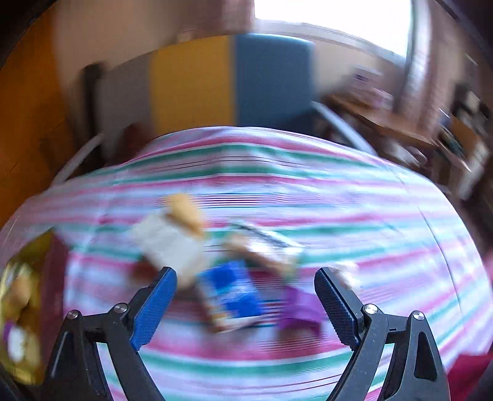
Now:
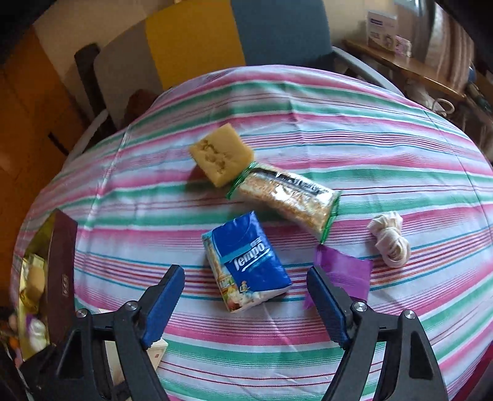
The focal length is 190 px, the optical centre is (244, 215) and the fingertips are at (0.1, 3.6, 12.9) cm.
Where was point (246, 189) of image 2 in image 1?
[230, 241]
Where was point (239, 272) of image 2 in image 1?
[226, 303]
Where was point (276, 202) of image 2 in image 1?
[252, 253]
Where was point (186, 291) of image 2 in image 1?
[176, 318]
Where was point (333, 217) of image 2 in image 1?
[298, 265]
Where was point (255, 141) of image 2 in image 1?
[238, 199]
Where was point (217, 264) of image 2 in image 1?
[205, 296]
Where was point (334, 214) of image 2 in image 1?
[299, 263]
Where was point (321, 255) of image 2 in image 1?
[288, 293]
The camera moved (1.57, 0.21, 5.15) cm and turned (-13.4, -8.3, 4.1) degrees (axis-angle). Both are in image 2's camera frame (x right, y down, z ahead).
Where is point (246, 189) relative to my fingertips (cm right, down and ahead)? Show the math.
Match in image 1: (230, 241)
Lens distortion: small
Corrected for the turn = (230, 241) rotated by (13.4, 8.3, -4.1) degrees = (258, 196)
Shift in x = 258 - 246 = 12 px
Pixels from centre = 258 - 244 = 14 px
Depth = (focal length × move right - pixels from centre × move ahead) / shift = (190 × 1.57 - 14 × 5.15) / 12 = (298.3 - 72.1) / 12 = 226.2 / 12 = 18.8 cm
Right of the camera = (x - centre x) × depth / focal length = (246 - 244) × 18.8 / 190 = 0.2 cm
Down from the camera = (y - centre y) × depth / focal length = (189 - 215) × 18.8 / 190 = -2.6 cm
Offset = (right, down, depth) - fingertips = (0.2, -2.6, 18.8) - (0.1, 3.6, 12.9) = (0.1, -6.2, 5.9) cm
Between the fingers? no
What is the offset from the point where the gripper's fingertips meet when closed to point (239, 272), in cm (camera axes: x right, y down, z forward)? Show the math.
Match in image 1: (226, 303)
Lens distortion: too large to triangulate
Depth ≈ 14.0 cm
Right of the camera = (x - centre x) × depth / focal length = (239 - 244) × 14.0 / 190 = -0.4 cm
Down from the camera = (y - centre y) × depth / focal length = (272 - 215) × 14.0 / 190 = 4.2 cm
Offset = (right, down, depth) - fingertips = (-0.4, 4.2, 14.0) - (0.1, 3.6, 12.9) = (-0.5, 0.6, 1.1) cm
Between the fingers? maybe
